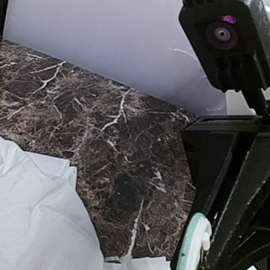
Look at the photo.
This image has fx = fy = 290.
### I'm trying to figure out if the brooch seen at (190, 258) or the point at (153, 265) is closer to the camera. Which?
The brooch seen at (190, 258).

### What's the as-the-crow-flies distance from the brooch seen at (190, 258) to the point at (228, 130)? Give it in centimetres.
About 8 centimetres.

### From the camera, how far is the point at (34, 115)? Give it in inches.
Somewhere near 18 inches.

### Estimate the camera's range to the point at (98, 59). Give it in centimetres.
About 71 centimetres from the camera.

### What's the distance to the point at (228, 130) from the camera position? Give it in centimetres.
Looks like 15 centimetres.

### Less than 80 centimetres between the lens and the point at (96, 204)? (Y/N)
Y

